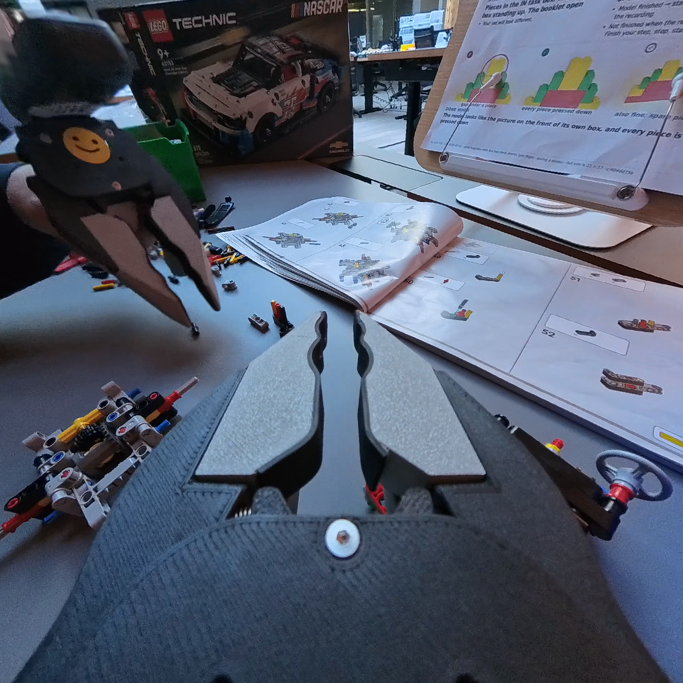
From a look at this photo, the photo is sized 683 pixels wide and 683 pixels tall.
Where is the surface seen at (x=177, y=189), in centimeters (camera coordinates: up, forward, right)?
(13.2, 24.9, -14.3)

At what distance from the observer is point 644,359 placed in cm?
21.2

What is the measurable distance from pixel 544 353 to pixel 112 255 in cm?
33.6

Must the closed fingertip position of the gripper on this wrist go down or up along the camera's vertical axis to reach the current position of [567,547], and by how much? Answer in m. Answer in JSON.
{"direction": "down", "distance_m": 0.052}

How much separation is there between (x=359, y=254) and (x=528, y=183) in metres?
0.20

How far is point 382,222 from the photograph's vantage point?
0.38 metres

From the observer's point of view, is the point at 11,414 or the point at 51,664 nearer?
the point at 51,664

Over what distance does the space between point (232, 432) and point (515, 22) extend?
48.9 centimetres

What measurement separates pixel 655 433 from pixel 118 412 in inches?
13.24

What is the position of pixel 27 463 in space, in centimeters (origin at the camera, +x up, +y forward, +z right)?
(-8.3, 19.4, -21.3)

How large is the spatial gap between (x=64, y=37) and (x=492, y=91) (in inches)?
15.35

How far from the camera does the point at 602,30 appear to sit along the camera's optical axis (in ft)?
0.87

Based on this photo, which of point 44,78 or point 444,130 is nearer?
point 44,78

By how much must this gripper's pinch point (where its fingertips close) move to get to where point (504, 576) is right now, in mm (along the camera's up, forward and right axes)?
(-51, -107, 26)

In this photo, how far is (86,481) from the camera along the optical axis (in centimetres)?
16.6

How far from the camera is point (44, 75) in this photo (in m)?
0.15

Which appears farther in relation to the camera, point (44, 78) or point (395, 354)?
point (44, 78)

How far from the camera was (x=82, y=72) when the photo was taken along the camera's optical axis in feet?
0.49

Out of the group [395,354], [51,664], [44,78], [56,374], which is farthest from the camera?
[56,374]

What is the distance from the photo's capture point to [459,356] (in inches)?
8.79

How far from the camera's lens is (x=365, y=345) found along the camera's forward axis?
10.8 cm

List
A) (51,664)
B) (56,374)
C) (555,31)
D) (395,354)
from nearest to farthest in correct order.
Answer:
(51,664)
(395,354)
(56,374)
(555,31)

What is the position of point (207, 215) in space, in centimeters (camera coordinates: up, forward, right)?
(20.9, 47.5, -22.1)

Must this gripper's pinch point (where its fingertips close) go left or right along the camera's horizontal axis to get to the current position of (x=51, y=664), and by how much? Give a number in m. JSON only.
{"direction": "left", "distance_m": 0.040}

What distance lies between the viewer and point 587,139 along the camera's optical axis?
276 millimetres

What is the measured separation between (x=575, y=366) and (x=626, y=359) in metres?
0.04

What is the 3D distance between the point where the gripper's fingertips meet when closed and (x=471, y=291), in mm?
184
